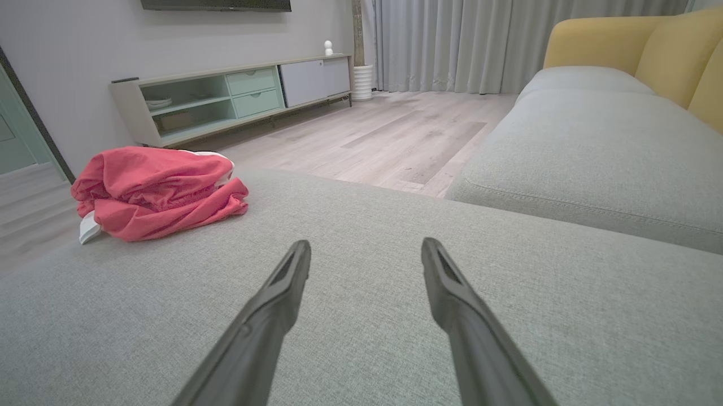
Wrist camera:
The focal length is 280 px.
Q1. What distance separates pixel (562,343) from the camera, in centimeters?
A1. 18.2 cm

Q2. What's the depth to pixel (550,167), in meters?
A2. 0.493 m

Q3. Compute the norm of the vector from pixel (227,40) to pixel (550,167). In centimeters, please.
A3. 254.4 cm

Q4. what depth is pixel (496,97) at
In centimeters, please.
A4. 292.6 cm

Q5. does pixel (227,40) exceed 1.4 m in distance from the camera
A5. Yes

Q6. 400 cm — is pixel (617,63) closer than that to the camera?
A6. Yes

